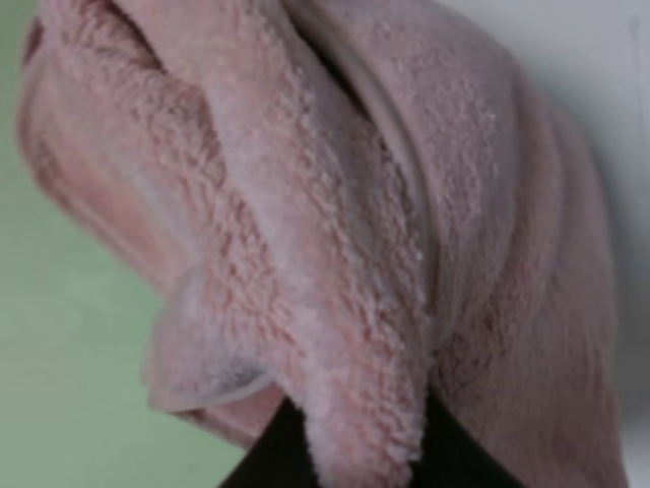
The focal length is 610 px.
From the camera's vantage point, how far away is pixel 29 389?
32.4 cm

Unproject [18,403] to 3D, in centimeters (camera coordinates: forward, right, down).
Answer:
(32.5, -16.3, 8.1)

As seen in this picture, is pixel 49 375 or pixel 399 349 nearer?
pixel 399 349

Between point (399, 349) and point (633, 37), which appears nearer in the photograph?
point (399, 349)

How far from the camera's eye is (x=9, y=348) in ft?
1.061

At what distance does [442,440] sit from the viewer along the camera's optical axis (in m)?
0.088

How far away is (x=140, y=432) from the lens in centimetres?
32.0

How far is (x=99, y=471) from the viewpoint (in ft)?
1.059

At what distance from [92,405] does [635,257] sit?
28.0 centimetres

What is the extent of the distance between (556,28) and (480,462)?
0.865 ft

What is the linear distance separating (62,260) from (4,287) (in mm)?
34

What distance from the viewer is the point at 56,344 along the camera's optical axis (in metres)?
0.321

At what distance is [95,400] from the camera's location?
1.054 ft

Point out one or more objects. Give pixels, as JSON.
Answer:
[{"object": "fluffy towel", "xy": [335, 234]}]

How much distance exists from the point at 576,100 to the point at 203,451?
25.3cm

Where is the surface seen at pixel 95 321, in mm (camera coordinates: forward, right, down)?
(319, -121, 38)

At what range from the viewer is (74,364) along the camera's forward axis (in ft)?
1.054
